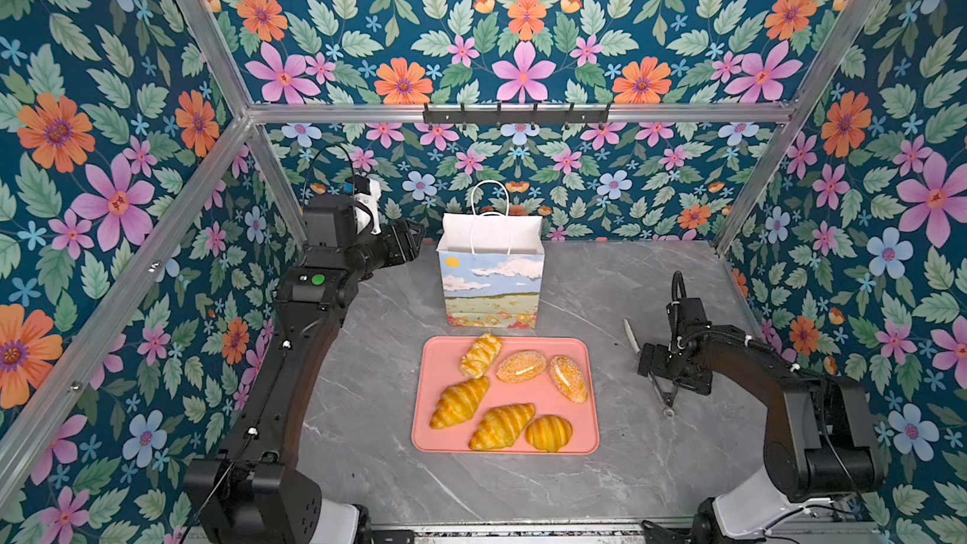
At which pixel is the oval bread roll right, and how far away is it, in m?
(569, 380), 0.915 m
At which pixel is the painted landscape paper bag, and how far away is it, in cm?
(492, 258), 85.9 cm
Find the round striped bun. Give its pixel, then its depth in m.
(549, 432), 0.846 m
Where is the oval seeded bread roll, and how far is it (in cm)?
(518, 366), 93.8 cm
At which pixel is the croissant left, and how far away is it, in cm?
(458, 403), 88.6 cm
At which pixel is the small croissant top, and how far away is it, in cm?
(475, 362), 94.8 cm
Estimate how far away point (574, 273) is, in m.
1.17
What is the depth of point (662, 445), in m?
0.88
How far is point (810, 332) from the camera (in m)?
0.95
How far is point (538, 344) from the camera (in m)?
1.02
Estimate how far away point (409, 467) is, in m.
0.86
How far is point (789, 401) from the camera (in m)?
0.48
